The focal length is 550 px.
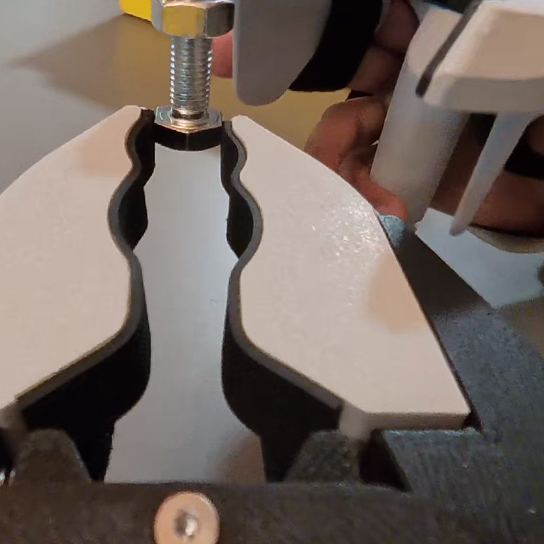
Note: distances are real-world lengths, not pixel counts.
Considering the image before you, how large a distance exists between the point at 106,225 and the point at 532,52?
82 millimetres

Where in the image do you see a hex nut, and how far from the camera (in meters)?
(192, 13), 0.105 meters

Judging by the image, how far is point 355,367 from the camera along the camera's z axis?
0.074m

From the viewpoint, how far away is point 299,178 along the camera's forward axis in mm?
102

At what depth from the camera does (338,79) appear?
0.191 m

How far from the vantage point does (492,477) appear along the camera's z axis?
67 millimetres

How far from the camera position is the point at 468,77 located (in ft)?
0.305

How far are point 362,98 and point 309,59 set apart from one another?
3.3cm

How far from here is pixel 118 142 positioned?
0.105m

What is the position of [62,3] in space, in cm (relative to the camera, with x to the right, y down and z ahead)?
(-19.0, -24.3, 43.4)

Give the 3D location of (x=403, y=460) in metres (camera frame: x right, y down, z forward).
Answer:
(0.013, 0.019, 0.067)

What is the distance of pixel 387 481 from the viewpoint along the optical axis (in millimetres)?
69

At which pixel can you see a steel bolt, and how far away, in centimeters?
(188,68), 11.5 centimeters

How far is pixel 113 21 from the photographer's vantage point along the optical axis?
0.425m
